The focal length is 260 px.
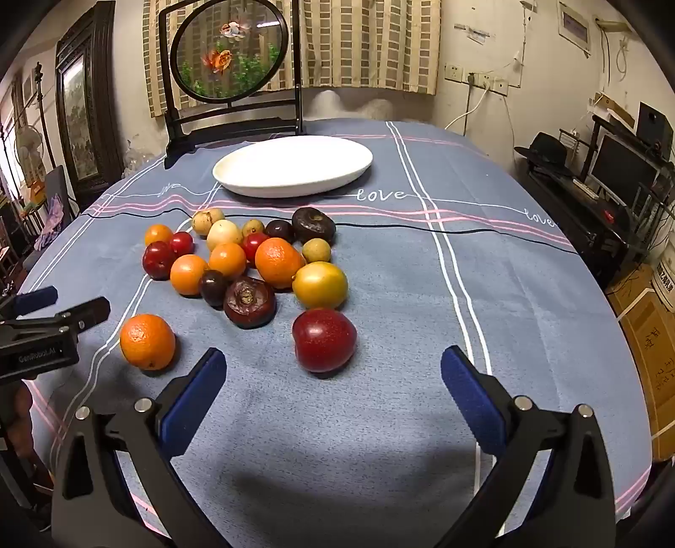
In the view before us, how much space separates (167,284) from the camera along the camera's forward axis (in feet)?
0.72

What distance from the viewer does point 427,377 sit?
156 millimetres

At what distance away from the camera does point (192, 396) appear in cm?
7.3

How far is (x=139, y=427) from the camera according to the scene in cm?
4.8

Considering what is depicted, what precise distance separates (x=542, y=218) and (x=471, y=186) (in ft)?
0.41

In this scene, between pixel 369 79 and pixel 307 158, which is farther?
pixel 369 79

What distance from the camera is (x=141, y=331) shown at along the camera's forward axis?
0.14 meters

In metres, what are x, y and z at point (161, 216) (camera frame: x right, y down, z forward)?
(-0.256, -0.086, 0.317)

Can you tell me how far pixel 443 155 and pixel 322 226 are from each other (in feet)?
1.14

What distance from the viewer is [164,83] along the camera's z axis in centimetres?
40.6

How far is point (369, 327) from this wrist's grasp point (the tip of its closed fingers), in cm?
6.4

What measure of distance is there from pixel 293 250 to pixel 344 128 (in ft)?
1.68

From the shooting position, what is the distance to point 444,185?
0.35 m

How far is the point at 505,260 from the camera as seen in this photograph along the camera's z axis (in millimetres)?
229

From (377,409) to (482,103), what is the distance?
52.99 inches

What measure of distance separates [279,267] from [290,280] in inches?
0.54

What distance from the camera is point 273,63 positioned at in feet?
1.38

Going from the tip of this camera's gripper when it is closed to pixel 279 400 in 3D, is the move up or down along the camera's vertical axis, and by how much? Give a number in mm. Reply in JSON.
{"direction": "down", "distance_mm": 42}

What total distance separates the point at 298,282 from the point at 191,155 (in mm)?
560

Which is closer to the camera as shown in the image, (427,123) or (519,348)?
(519,348)

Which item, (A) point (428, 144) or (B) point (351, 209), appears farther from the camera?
(A) point (428, 144)

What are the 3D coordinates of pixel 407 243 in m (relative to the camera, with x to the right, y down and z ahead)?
(0.076, -0.033, 0.258)

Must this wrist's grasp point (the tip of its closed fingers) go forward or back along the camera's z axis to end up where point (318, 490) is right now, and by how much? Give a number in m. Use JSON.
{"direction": "back", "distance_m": 0.023}

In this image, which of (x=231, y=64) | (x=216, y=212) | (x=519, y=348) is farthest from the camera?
(x=231, y=64)

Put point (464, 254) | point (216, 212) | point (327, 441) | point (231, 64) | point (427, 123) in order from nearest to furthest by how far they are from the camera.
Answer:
point (327, 441) < point (464, 254) < point (216, 212) < point (231, 64) < point (427, 123)

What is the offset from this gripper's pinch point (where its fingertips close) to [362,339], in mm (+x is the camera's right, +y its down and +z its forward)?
(19, 9, 52)

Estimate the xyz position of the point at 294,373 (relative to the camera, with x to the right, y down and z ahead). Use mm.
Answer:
(-26, 65, 162)
